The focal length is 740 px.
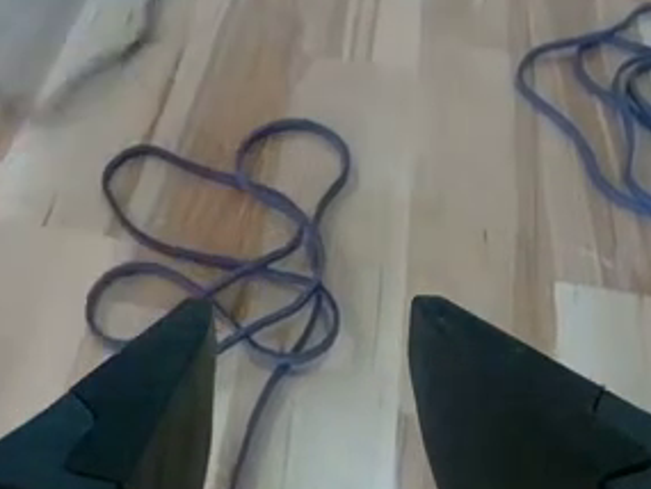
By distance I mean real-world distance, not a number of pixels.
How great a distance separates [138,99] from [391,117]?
0.091 metres

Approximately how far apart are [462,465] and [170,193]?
165mm

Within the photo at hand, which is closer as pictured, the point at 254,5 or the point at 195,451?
the point at 195,451

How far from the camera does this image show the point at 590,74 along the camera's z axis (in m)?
0.287

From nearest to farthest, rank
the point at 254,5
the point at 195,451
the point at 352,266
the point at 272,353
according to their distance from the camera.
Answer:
the point at 195,451 → the point at 272,353 → the point at 352,266 → the point at 254,5

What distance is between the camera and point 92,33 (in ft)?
0.906

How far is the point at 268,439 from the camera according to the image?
0.630 feet

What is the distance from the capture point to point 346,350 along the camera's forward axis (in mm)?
209

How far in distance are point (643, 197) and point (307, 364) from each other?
12.7cm

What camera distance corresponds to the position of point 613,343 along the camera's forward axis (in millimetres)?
219

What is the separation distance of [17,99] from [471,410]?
8.67 inches

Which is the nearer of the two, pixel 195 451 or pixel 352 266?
pixel 195 451

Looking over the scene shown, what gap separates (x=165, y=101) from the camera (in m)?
0.258

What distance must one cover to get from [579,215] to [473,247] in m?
0.039

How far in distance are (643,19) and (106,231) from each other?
0.762ft

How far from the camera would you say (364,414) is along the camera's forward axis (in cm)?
19.9

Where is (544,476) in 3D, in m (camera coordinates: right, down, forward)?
(0.020, 0.021, 0.071)

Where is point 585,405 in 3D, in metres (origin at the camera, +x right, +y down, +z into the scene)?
(0.025, 0.016, 0.075)

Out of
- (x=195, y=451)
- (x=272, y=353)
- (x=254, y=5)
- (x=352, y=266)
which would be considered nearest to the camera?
(x=195, y=451)

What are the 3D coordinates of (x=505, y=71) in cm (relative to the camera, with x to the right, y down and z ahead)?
(6.7, -6.5, 28.4)

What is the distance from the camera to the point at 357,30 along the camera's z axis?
29.0 centimetres

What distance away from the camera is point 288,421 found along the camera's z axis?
19.6 centimetres
